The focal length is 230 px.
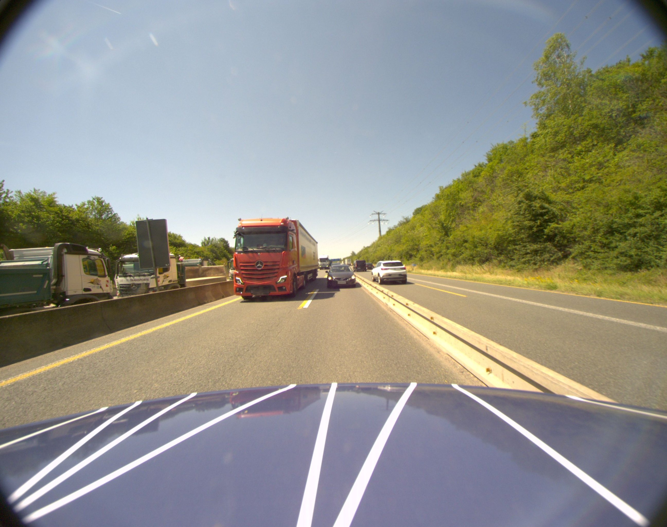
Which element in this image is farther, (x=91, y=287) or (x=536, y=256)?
(x=536, y=256)

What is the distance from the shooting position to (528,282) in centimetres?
1232

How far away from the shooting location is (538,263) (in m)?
14.6

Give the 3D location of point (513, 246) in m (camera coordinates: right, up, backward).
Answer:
(12.80, 1.38, -16.79)

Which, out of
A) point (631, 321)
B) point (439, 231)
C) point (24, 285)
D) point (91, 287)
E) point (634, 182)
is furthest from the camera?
point (439, 231)

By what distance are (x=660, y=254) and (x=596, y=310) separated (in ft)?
20.0

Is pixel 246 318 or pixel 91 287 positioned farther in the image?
pixel 91 287

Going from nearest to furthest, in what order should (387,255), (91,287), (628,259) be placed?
1. (91,287)
2. (628,259)
3. (387,255)

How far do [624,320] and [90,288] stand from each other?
1736 centimetres

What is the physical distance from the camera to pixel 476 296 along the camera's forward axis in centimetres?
1026

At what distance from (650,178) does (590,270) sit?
4.94 m

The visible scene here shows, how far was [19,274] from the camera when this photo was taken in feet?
23.9

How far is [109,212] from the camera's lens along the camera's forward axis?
34260 millimetres

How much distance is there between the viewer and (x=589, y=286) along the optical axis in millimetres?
9784

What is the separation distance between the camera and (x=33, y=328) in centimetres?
467

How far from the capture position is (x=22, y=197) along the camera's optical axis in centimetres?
2708

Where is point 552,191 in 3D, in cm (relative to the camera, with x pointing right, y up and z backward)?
(1514, 523, -1632)

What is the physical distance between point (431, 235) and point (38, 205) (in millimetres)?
48268

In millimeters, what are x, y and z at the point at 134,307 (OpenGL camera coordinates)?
(-5988, -1245, -6998)

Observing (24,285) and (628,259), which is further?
(628,259)

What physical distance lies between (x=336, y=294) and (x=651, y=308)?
1086cm

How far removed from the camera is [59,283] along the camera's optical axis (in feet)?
27.5

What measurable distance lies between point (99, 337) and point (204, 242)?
67356 millimetres
